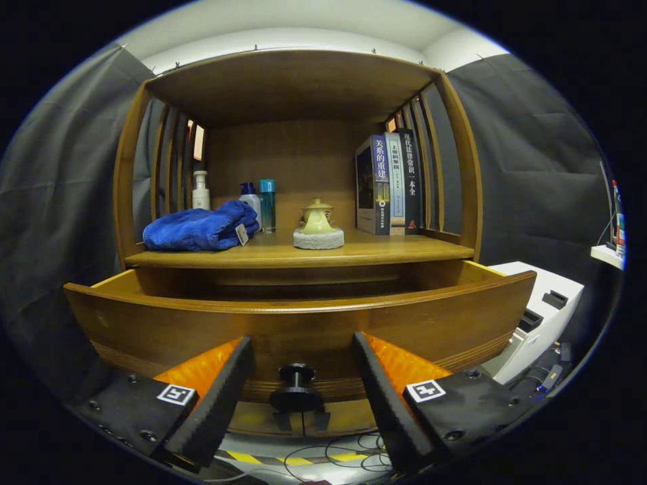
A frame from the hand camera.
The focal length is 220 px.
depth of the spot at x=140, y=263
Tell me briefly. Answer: 257 millimetres from the camera.
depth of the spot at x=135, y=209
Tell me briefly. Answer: 804 millimetres from the camera.
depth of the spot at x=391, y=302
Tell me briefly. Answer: 151 millimetres from the camera.
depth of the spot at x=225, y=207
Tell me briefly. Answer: 363 millimetres from the camera.
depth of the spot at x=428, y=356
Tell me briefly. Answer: 161 millimetres from the camera.
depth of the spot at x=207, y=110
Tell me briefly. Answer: 428 millimetres from the camera.
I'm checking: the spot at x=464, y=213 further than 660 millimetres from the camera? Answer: no
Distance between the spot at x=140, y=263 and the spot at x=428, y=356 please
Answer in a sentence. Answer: My estimate is 405 millimetres.
